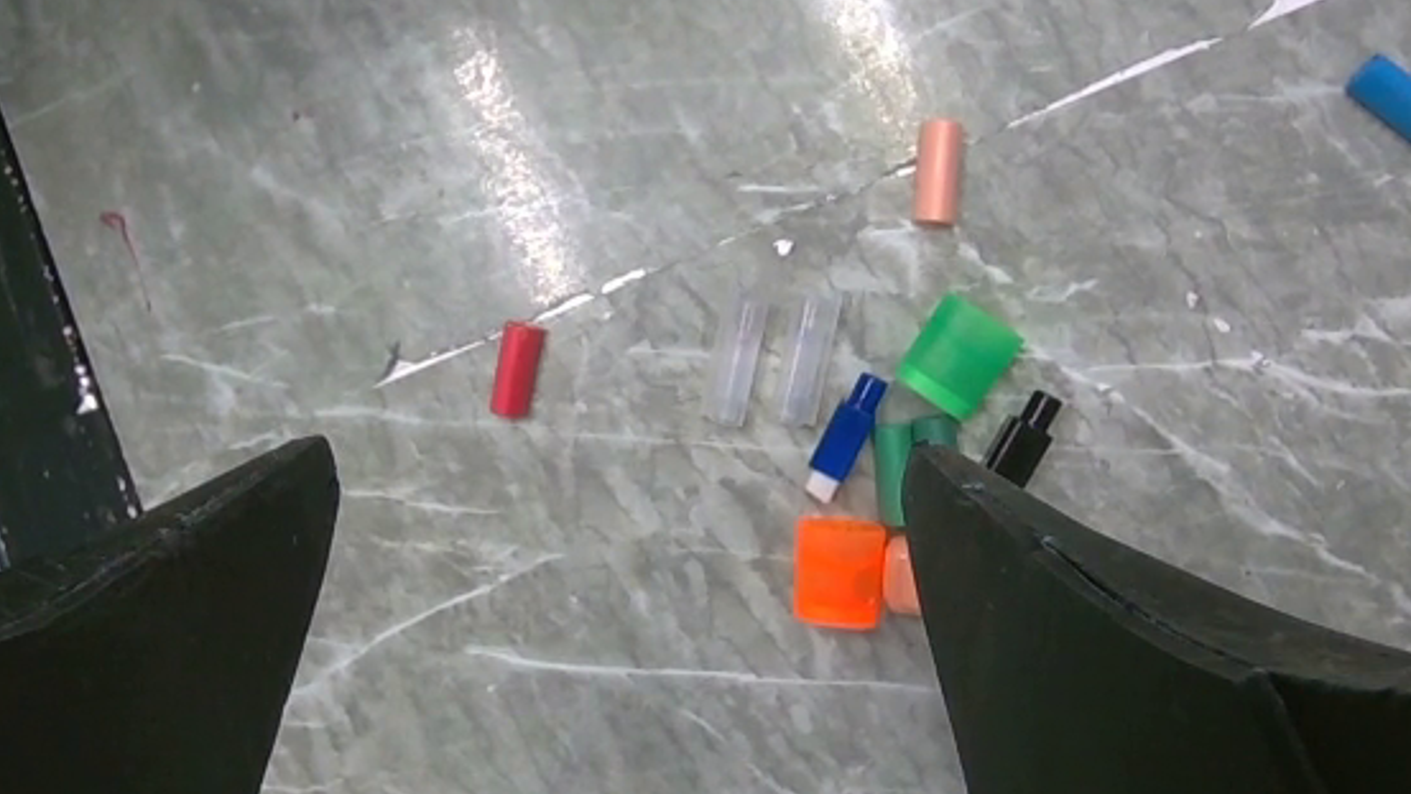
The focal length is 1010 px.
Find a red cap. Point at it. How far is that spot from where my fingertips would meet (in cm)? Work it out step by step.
Where the fingertips would meet: pixel (613, 467), depth ≈ 14.9 cm
Red cap: pixel (524, 340), depth ≈ 33.1 cm
Forward = object depth − fingertip depth = 33.1 − 14.9 = 18.2 cm
Right of the fingertips ≈ -3.6 cm
Down from the fingertips ≈ -1.9 cm
Straight-line distance = √(forward² + right² + down²) = √(18.2² + (-3.6)² + (-1.9)²) = 18.6 cm
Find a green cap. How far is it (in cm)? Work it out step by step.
Location: (963, 353)
Opposite edges: (929, 401), (987, 314)
Size in pixels = √((987 − 929)² + (401 − 314)²) = 105 px
True size ≈ 3.1 cm
Distance from the camera = focal length × true size ÷ size in pixels = 1010 × 3.1 ÷ 105 = 29.8 cm
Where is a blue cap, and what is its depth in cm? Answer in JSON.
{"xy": [1381, 85], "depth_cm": 27.7}
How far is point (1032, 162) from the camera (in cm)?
30.1
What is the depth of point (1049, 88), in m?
0.299
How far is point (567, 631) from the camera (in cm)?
33.8
